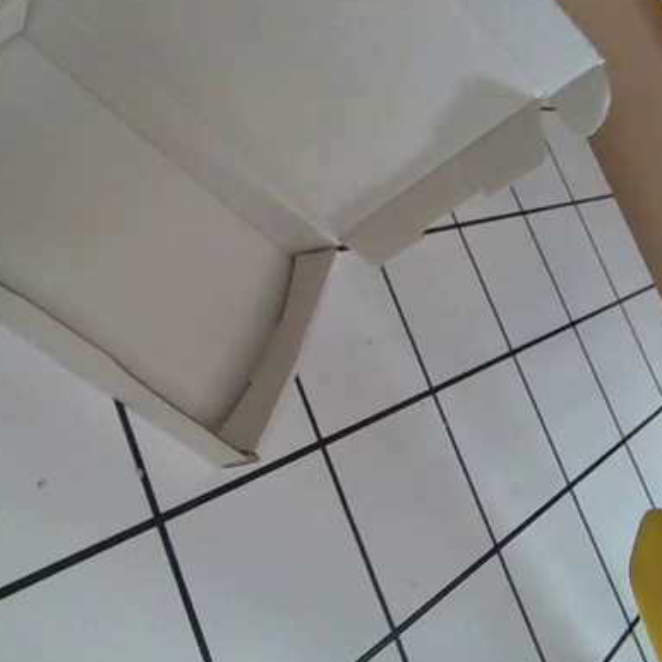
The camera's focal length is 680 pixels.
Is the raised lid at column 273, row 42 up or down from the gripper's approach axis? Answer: up
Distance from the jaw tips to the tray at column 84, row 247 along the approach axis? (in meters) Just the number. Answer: 0.216
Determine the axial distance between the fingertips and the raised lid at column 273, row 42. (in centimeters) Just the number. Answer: 24.7
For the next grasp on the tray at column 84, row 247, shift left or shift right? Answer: left
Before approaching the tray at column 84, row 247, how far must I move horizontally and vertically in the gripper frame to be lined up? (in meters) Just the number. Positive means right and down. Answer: [-0.094, 0.046]
